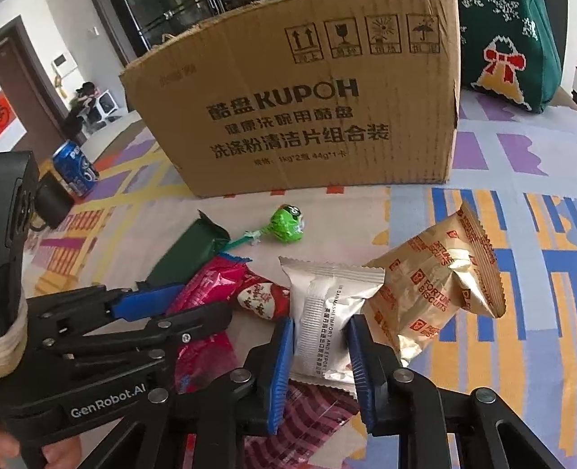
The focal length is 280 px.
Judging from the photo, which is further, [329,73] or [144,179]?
[144,179]

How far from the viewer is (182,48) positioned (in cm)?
13.6

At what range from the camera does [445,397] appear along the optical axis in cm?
6.3

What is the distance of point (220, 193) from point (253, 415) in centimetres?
21.6

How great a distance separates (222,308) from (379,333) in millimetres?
87

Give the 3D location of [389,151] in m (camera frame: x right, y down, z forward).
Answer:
(0.068, -0.058, 0.174)

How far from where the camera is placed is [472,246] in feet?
0.378

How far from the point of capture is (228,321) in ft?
0.504

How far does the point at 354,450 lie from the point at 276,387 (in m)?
0.079

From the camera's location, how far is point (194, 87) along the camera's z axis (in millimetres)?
161

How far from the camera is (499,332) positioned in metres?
0.113

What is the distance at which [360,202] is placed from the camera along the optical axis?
202 mm

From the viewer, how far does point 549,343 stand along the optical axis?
0.309ft

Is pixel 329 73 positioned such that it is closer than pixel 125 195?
Yes

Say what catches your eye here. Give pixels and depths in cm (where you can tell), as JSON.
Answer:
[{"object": "box", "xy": [317, 109], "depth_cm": 16.1}, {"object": "white packet", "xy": [326, 312], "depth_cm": 11.0}, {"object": "gold biscuit bag", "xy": [438, 285], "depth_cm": 10.8}, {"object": "green knitted bag", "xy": [506, 24]}, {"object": "blue can", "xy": [74, 168]}, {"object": "small red-and-white candy", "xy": [263, 301], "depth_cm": 15.3}]

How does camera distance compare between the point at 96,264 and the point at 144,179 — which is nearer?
the point at 96,264

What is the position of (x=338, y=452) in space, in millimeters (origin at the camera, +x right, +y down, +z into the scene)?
(22, 109, 106)

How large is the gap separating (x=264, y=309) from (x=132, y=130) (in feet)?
2.159
